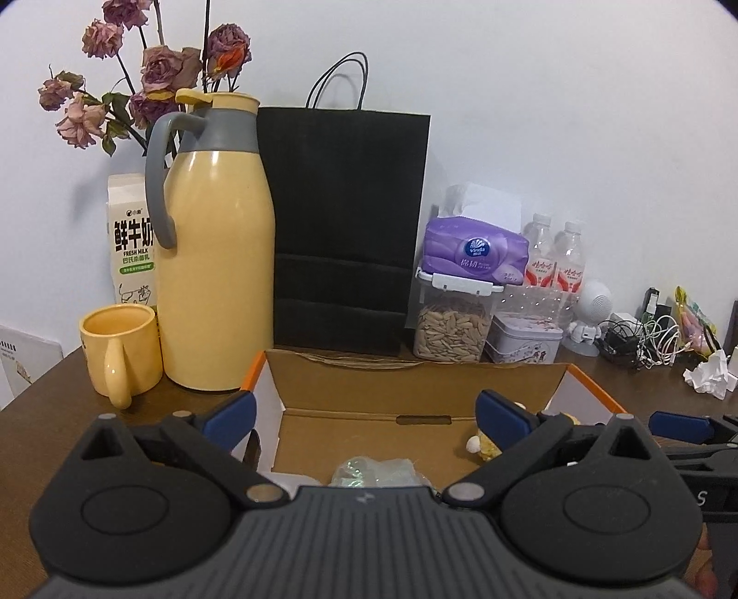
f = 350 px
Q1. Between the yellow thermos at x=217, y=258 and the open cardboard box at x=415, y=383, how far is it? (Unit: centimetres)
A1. 22.6

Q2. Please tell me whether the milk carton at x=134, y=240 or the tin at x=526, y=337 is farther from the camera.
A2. tin

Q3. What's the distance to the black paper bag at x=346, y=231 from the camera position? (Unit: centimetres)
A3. 43.7

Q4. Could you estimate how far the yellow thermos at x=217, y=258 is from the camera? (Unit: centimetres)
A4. 30.6

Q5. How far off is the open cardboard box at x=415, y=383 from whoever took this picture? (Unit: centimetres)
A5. 32.7

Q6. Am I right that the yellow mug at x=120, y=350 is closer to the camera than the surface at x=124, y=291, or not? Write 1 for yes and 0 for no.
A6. 1

